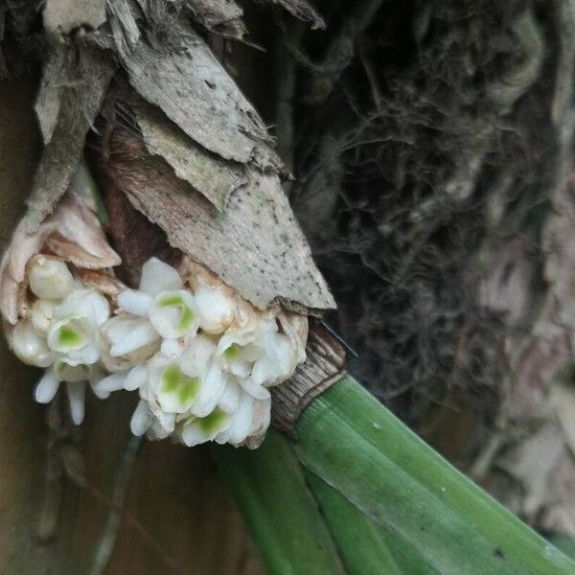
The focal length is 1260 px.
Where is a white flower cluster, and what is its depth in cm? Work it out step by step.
Position in the image: (159, 350)
Endpoints: (18, 321), (286, 379)
Size in the image = √((286 - 18)² + (379 - 321)²) = 274 px
Real size ≈ 5.0 cm
Distance from the camera = focal length × real size / size in the image = 1260 × 5.0 / 274 = 23.0 cm
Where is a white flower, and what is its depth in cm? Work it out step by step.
Position in the image: (258, 357)
Endpoints: (219, 340), (292, 372)
Size in the image = √((292 - 219)² + (372 - 340)²) = 80 px
Real size ≈ 1.5 cm
Distance from the camera = focal length × real size / size in the image = 1260 × 1.5 / 80 = 23.6 cm
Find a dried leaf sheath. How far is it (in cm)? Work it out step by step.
Position in the image: (228, 235)
Endpoints: (100, 156), (333, 302)
Size in the image = √((333 - 100)² + (302 - 156)²) = 275 px
Real size ≈ 5.2 cm
Distance from the camera = focal length × real size / size in the image = 1260 × 5.2 / 275 = 23.8 cm
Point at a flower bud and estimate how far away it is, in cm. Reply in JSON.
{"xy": [30, 345], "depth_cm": 23.6}
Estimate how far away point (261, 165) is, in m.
0.241
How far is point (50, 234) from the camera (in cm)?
23.8
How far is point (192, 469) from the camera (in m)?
0.298
